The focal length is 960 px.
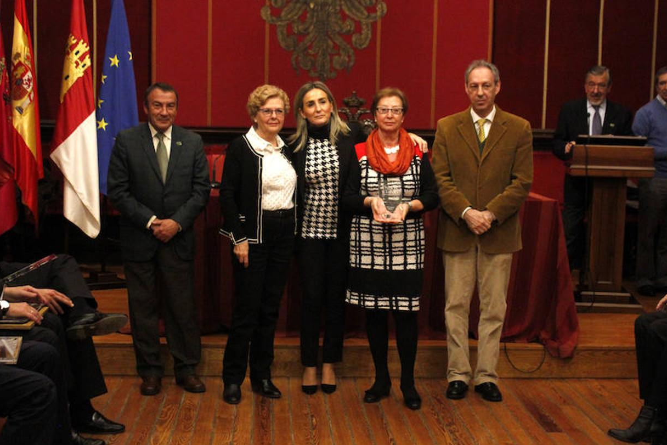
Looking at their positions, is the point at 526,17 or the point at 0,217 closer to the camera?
the point at 0,217

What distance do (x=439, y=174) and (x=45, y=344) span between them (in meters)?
2.14

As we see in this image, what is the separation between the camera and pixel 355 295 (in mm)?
4736

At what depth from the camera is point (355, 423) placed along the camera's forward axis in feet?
14.9

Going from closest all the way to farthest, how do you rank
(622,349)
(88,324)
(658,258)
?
(88,324)
(622,349)
(658,258)

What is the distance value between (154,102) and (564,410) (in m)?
2.57

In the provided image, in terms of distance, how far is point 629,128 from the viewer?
21.2ft

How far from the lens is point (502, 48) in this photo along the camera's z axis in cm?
798

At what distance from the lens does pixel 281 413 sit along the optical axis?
467cm

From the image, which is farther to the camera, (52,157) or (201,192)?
(52,157)

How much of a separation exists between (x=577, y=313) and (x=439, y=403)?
151 cm

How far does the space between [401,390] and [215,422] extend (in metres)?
1.04

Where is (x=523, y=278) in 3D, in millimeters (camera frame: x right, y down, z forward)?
(1068, 314, 5389)

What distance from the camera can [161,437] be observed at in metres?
4.28

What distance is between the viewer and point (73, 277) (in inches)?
171

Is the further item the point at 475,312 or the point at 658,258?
the point at 658,258

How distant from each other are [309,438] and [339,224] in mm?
1083

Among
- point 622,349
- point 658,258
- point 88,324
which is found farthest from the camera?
point 658,258

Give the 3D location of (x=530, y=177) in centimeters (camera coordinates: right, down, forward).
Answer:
(99, -23, 483)

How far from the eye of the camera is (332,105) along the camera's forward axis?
4731mm

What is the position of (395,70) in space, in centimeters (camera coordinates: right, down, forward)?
(51, -125, 790)

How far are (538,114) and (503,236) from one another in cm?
344

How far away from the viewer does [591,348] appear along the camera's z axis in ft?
17.4
